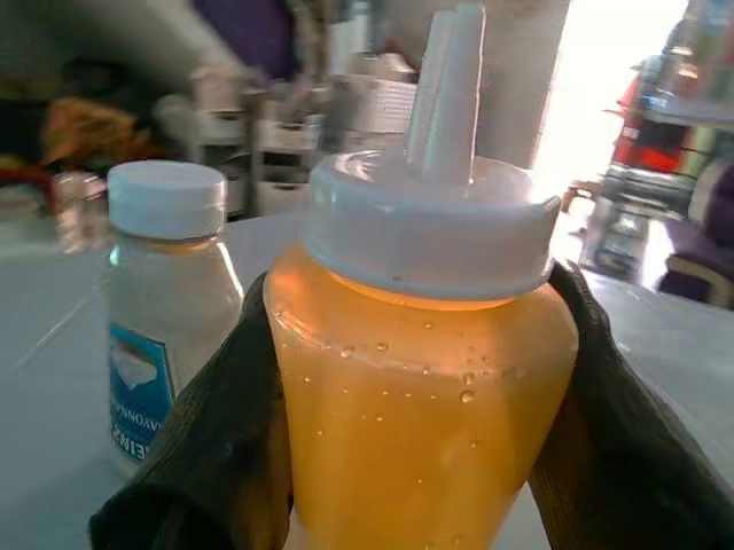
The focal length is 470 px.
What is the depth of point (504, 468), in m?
0.063
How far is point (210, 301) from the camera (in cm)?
15.8
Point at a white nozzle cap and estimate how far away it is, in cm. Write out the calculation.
Pixel: (162, 199)
Opposite edges: (109, 199), (225, 199)
Size in the image = 225 − 109 = 116 px
Physical size ≈ 3.6 cm
Depth = focal length × physical size / size in the image = 470 × 3.6 / 116 = 14.6 cm
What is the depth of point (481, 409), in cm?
5.7
